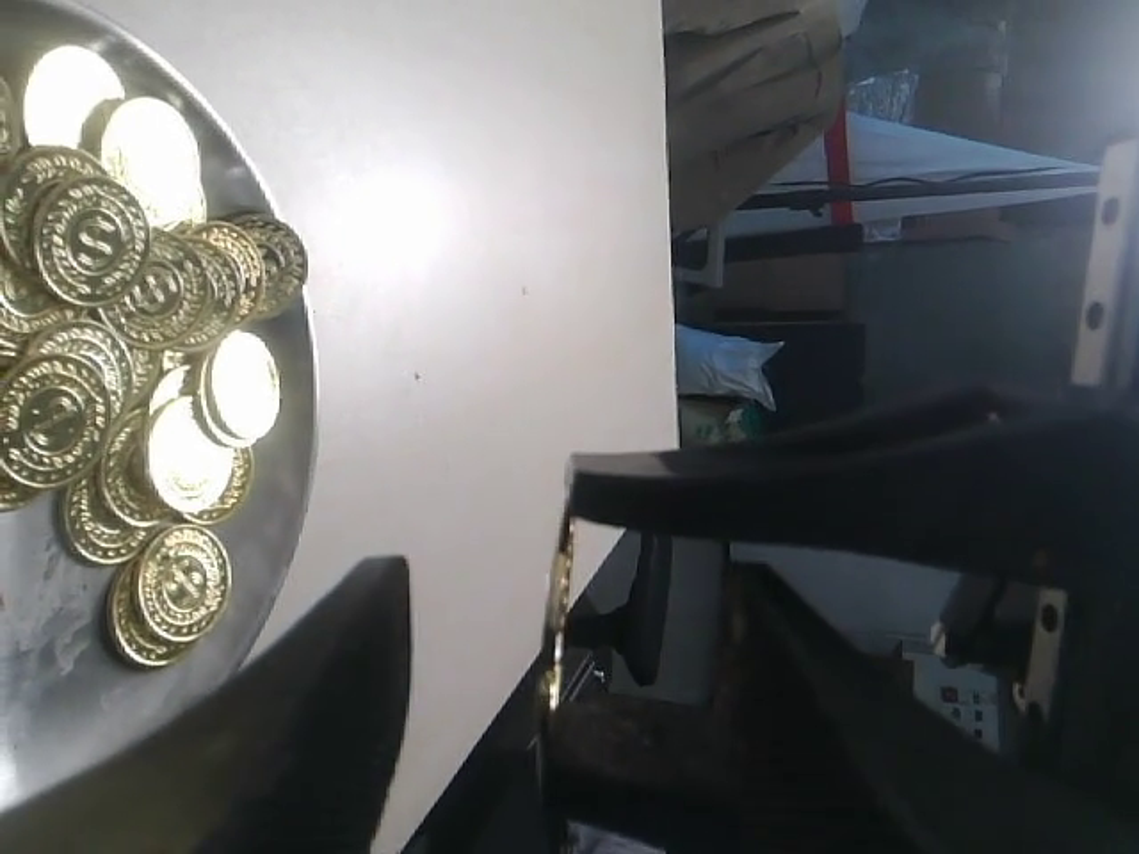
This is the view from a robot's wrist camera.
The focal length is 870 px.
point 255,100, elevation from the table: 0.00 metres.
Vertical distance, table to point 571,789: 0.16 metres.
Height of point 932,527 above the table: 0.21 metres.
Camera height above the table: 0.21 metres.
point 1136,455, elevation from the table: 0.24 metres.
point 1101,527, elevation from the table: 0.23 metres.
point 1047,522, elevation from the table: 0.23 metres.
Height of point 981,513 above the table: 0.22 metres.
